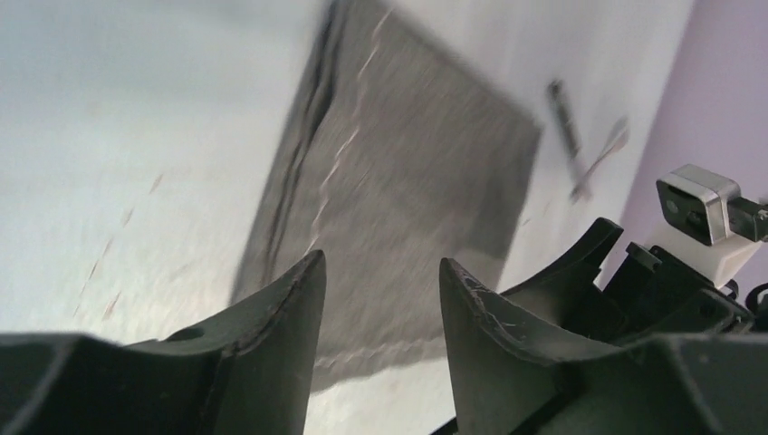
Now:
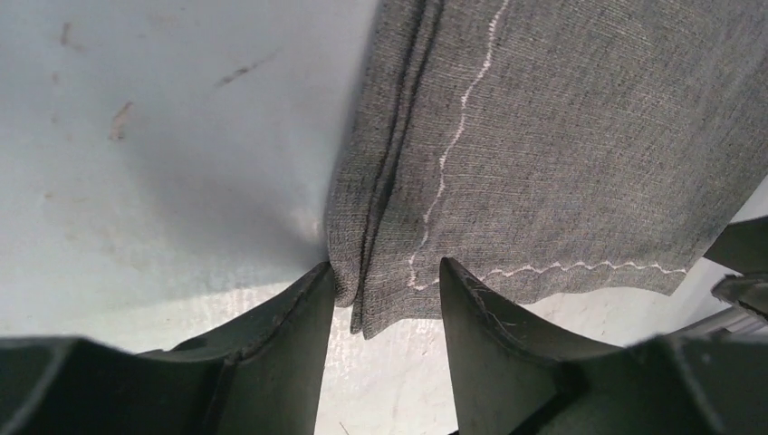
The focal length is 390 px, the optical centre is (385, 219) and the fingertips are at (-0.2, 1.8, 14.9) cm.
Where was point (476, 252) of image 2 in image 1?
[324, 344]
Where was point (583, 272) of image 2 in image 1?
[404, 350]
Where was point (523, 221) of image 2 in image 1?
[353, 320]
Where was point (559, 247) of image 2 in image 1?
[383, 334]
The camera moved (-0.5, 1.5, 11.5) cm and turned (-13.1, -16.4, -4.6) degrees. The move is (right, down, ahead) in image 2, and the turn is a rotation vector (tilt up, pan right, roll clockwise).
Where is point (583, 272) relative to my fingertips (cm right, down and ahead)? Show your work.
In image 1: (404, 350)
Lens distortion: small
Corrected for the turn = (404, 350) rotated by (13.1, 16.4, 4.6) degrees = (510, 266)
Parallax in x = 510 − 583 = -73 px
Pixels from centre = 510 − 385 = 125 px
Depth = (focal length × move right − pixels from centre × move ahead) ÷ parallax = (390 × (-0.5) − 125 × 11.5) ÷ (-73) = (-195 − 1437.5) ÷ (-73) = -1632.5 ÷ (-73) = 22.4 cm
Right of the camera = (x − centre x) × depth ÷ focal length = (583 − 385) × 22.4 ÷ 390 = 11.4 cm
Down from the camera = (y − centre y) × depth ÷ focal length = (272 − 219) × 22.4 ÷ 390 = 3.0 cm
From the fingertips = (right, down, depth) − fingertips = (11.4, 3.0, 22.4) − (-0.2, 1.8, 14.9) = (11.6, 1.2, 7.5) cm
Between the fingers? no
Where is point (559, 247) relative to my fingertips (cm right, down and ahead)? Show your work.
In image 1: (383, 334)
Lens distortion: small
Corrected for the turn = (383, 334) rotated by (13.1, 16.4, 4.6) degrees = (490, 248)
Parallax in x = 490 − 559 = -69 px
Pixels from centre = 490 − 385 = 105 px
Depth = (focal length × move right − pixels from centre × move ahead) ÷ parallax = (390 × (-0.5) − 105 × 11.5) ÷ (-69) = (-195 − 1207.5) ÷ (-69) = -1402.5 ÷ (-69) = 20.3 cm
Right of the camera = (x − centre x) × depth ÷ focal length = (559 − 385) × 20.3 ÷ 390 = 9.1 cm
Down from the camera = (y − centre y) × depth ÷ focal length = (247 − 219) × 20.3 ÷ 390 = 1.5 cm
From the fingertips = (right, down, depth) − fingertips = (9.1, 1.5, 20.3) − (-0.2, 1.8, 14.9) = (9.3, -0.3, 5.4) cm
Between the fingers? no
